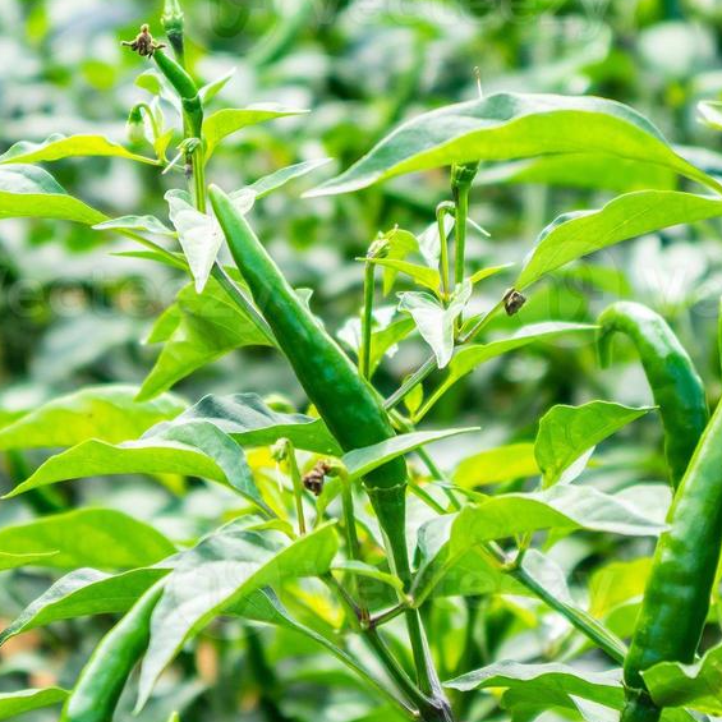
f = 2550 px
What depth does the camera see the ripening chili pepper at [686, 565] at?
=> 57.5 centimetres
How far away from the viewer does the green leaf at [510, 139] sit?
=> 56.2 centimetres
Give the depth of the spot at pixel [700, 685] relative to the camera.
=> 56.7 centimetres
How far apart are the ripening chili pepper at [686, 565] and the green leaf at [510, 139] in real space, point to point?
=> 10.4 centimetres
